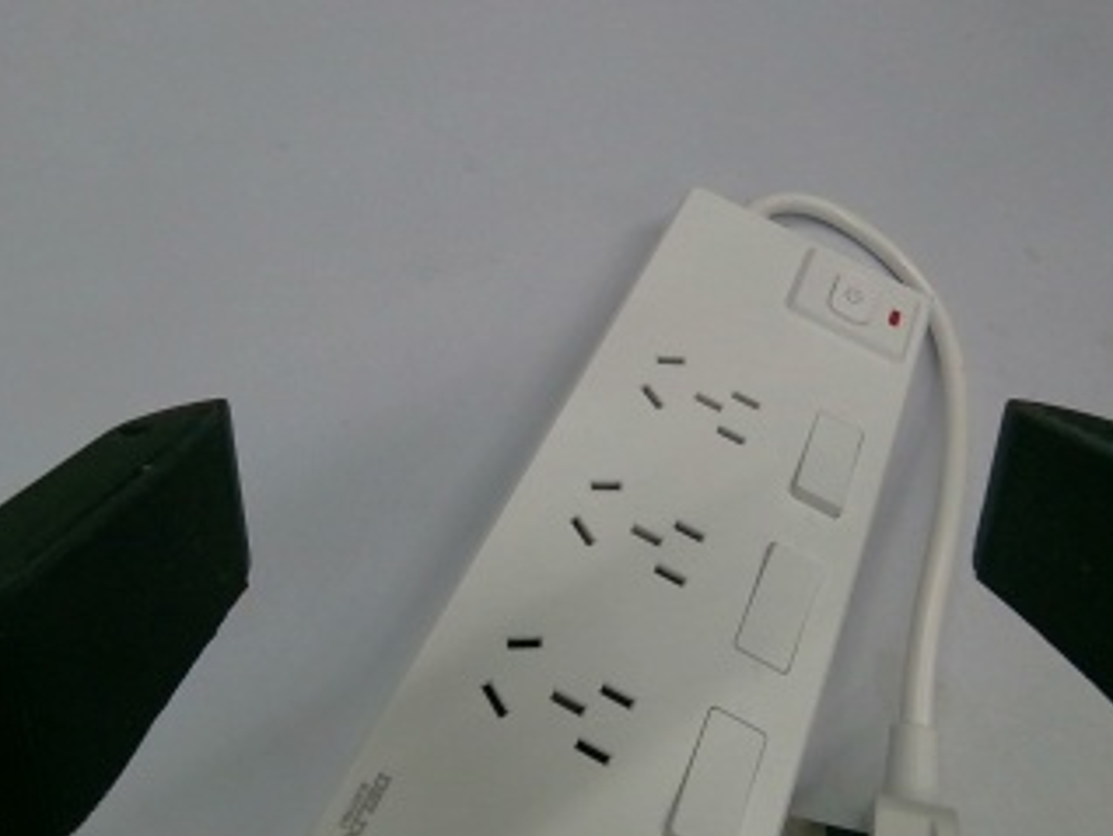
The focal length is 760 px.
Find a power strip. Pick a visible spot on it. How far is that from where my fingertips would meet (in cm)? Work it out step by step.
Where the fingertips would meet: pixel (624, 470), depth ~ 11.4 cm
Power strip: pixel (600, 715), depth ~ 16.3 cm
Ahead = object depth - fingertip depth = 16.3 - 11.4 = 4.9 cm
Right of the fingertips ~ -0.1 cm
Down from the fingertips ~ 5.6 cm
Distance = sqrt(ahead**2 + right**2 + down**2) = sqrt(4.9**2 + (-0.1)**2 + 5.6**2) = 7.4 cm
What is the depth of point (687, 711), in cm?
16.6
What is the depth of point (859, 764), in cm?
18.9
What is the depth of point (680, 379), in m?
0.208
